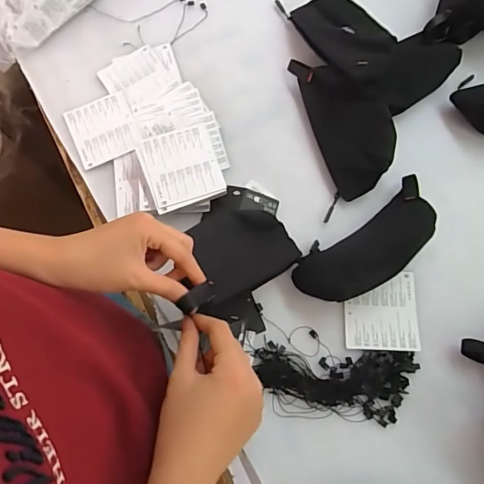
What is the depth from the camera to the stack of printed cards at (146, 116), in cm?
57.8
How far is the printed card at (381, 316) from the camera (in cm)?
53.2
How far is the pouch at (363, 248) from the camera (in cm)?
52.6
